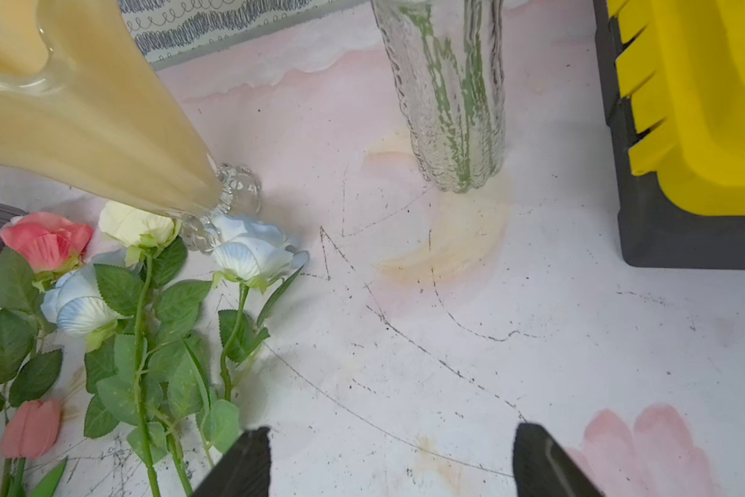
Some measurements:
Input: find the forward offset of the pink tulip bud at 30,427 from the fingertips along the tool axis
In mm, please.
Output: 168
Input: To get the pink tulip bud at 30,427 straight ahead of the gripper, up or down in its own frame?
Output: down
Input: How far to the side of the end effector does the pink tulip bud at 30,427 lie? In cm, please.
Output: left by 30.3
